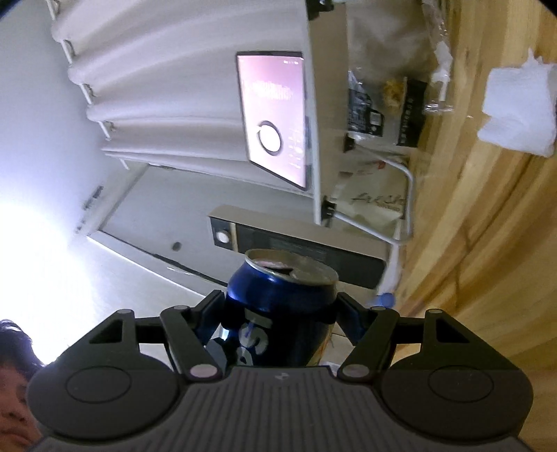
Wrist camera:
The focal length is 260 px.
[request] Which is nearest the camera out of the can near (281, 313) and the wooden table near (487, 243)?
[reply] The can.
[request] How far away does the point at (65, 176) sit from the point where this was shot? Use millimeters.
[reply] About 1010 mm from the camera.
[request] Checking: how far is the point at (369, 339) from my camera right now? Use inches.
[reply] Somewhere near 2.8 in.
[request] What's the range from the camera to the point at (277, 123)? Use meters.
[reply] The point at (277, 123) sits about 0.415 m away.
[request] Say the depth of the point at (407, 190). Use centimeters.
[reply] It's 69.5 cm away.
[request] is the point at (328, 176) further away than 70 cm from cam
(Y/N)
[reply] N
